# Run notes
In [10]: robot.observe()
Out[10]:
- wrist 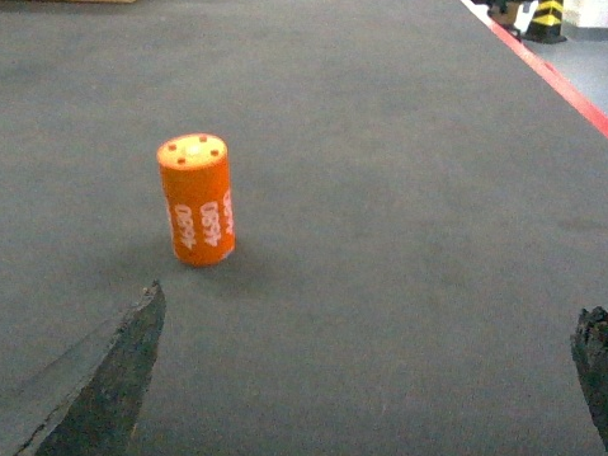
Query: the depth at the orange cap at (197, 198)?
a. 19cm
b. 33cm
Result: b
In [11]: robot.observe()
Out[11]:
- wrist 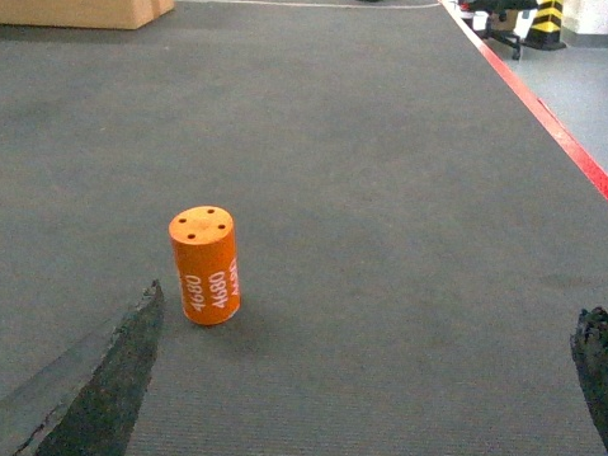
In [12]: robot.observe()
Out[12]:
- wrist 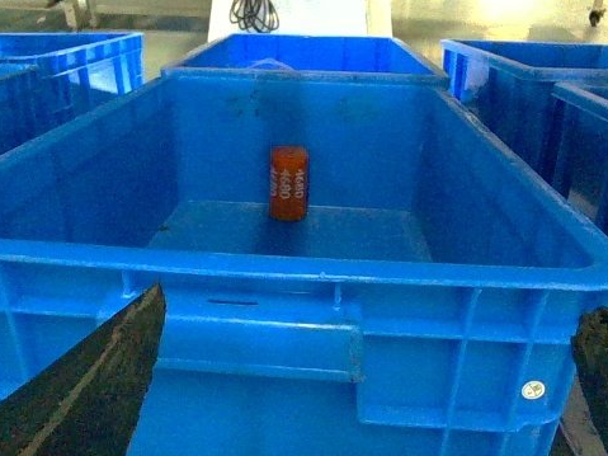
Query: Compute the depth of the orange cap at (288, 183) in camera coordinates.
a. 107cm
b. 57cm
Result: b
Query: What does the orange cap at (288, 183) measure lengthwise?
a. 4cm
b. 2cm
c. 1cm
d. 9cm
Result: d
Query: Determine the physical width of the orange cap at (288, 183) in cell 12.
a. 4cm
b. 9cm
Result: a
